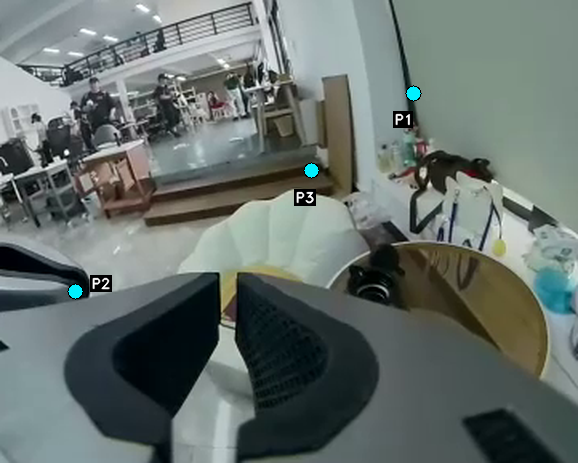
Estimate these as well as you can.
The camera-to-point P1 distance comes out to 4 ft.
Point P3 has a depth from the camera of 8 ft.
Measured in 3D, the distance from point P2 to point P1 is 5 ft.
